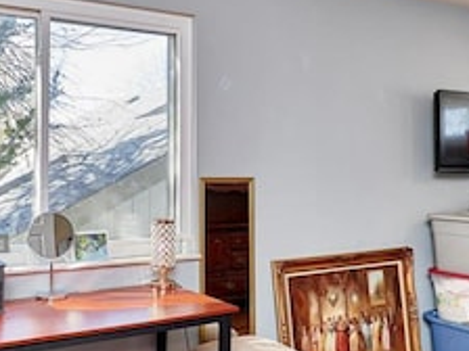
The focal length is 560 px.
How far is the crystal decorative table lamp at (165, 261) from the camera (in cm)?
264.6
